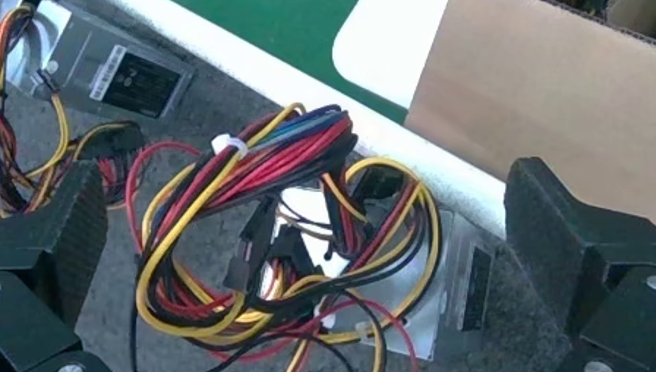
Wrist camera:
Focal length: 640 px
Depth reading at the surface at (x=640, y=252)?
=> The distance between the lens and the surface at (x=640, y=252) is 0.122 m.
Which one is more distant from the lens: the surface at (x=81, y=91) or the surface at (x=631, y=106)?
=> Ranking the surface at (x=81, y=91) and the surface at (x=631, y=106) by depth, the farther comes out as the surface at (x=81, y=91).
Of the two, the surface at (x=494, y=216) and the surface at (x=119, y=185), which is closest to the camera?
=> Out of the surface at (x=494, y=216) and the surface at (x=119, y=185), closest to the camera is the surface at (x=494, y=216).
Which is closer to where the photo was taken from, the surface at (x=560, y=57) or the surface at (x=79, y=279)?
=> Comparing the surface at (x=560, y=57) with the surface at (x=79, y=279), the nearer to the camera is the surface at (x=79, y=279).
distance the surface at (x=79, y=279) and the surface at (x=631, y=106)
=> The distance of the surface at (x=79, y=279) from the surface at (x=631, y=106) is about 0.339 m.
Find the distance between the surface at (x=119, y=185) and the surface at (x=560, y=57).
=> Straight-line distance, the surface at (x=119, y=185) to the surface at (x=560, y=57): 0.335 m.
